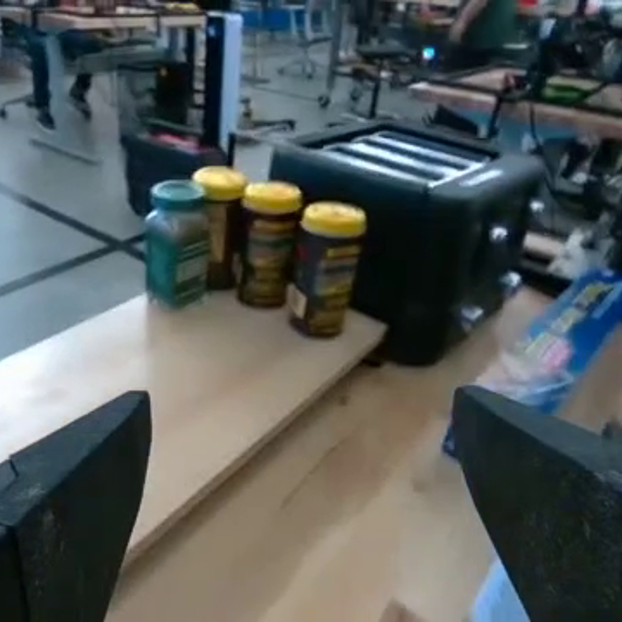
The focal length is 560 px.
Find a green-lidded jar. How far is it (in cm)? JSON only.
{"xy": [177, 225], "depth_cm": 46.6}
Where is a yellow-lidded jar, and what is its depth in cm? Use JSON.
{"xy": [272, 197], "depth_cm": 47.3}
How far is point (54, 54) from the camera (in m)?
3.708
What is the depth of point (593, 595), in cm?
6.9
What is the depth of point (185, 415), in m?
0.395
